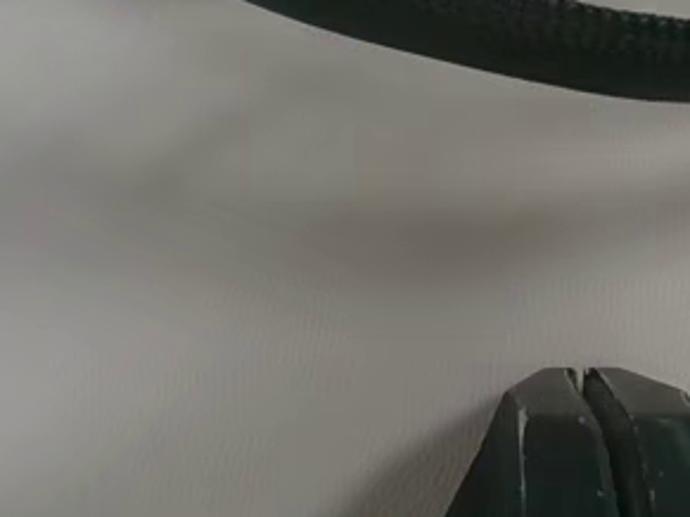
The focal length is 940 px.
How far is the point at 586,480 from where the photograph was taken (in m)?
0.070

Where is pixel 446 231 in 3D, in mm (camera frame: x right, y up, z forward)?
(12, 3, 111)

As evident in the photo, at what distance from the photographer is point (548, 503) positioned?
0.068 m

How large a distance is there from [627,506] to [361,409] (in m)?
0.041

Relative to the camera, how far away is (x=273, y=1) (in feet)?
0.320

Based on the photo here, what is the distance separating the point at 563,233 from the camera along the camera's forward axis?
110 millimetres

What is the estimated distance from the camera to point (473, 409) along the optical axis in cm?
10.2

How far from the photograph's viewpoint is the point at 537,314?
0.106 m

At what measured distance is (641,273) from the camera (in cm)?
10.8

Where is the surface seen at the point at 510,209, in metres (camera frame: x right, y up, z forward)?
(0.020, 0.006, 0.112)

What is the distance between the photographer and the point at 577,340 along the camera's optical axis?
0.104m

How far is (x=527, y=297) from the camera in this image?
107mm

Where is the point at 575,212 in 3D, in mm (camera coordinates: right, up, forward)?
(28, 5, 111)
